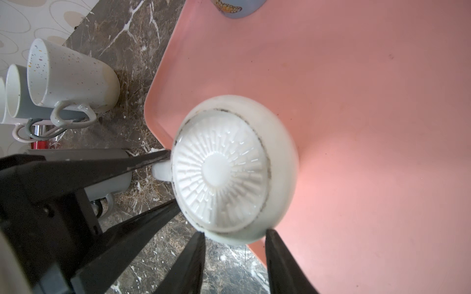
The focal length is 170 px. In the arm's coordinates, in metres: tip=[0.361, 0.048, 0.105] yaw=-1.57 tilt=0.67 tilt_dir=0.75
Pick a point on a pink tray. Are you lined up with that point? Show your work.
Pink tray: pixel (359, 69)
Going straight down, the gripper lands at: (234, 238)
Gap right in the picture ≈ 0.073 m
Gap up in the picture ≈ 0.110 m
Picture right, in the arm's axes = (cos(yaw), sin(yaw)) = (cos(-1.57), sin(-1.57)) = (0.001, -1.000)
Picture up, in the arm's axes = (-sin(yaw), cos(yaw)) = (1.000, 0.001)
Move = gap right × picture right + gap up × picture up = 0.073 × (0.001, -1.000) + 0.110 × (1.000, 0.001) = (0.110, -0.073) m
New position = tip + move = (0.361, 0.048) + (0.110, -0.073) = (0.471, -0.025) m
Length of the move = √(0.110² + (-0.073)²) = 0.132 m
Lined up (within 0.02 m)? 0.132 ≥ 0.02, so no
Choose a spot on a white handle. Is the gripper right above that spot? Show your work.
White handle: pixel (84, 107)
Going straight down, the gripper lands at: (234, 238)
Gap right in the picture ≈ -0.294 m
Gap up in the picture ≈ 0.109 m
Picture right, in the arm's axes = (cos(yaw), sin(yaw)) = (cos(-1.57), sin(-1.57)) = (0.001, -1.000)
Picture up, in the arm's axes = (-sin(yaw), cos(yaw)) = (1.000, 0.001)
Move = gap right × picture right + gap up × picture up = -0.294 × (0.001, -1.000) + 0.109 × (1.000, 0.001) = (0.109, 0.294) m
New position = tip + move = (0.361, 0.048) + (0.109, 0.294) = (0.470, 0.342) m
Length of the move = √(0.109² + 0.294²) = 0.314 m
Lined up (within 0.02 m)? 0.314 ≥ 0.02, so no
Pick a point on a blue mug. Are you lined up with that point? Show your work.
Blue mug: pixel (231, 10)
Going straight down, the gripper lands at: (234, 238)
Gap right in the picture ≈ -0.041 m
Gap up in the picture ≈ 0.188 m
Picture right, in the arm's axes = (cos(yaw), sin(yaw)) = (cos(-1.57), sin(-1.57)) = (0.001, -1.000)
Picture up, in the arm's axes = (-sin(yaw), cos(yaw)) = (1.000, 0.001)
Move = gap right × picture right + gap up × picture up = -0.041 × (0.001, -1.000) + 0.188 × (1.000, 0.001) = (0.188, 0.041) m
New position = tip + move = (0.361, 0.048) + (0.188, 0.041) = (0.549, 0.089) m
Length of the move = √(0.188² + 0.041²) = 0.192 m
Lined up (within 0.02 m)? 0.192 ≥ 0.02, so no
